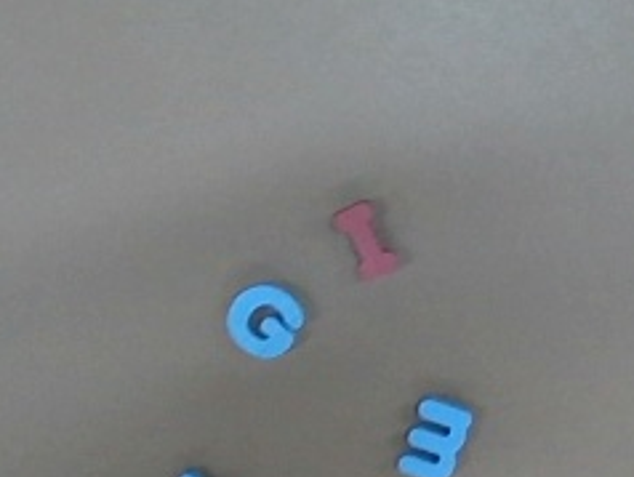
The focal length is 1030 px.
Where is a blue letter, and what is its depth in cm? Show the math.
Location: (265, 315)
Edge pixels: (249, 353), (281, 288)
Span in the image = √((281 - 249)² + (353 - 288)²) = 72 px
Actual span ≈ 3.2 cm
Depth = focal length · actual span / span in the image = 1030 · 3.2 / 72 = 45.8 cm
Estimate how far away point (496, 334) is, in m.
0.457
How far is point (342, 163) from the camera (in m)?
0.441
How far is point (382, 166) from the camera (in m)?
0.441
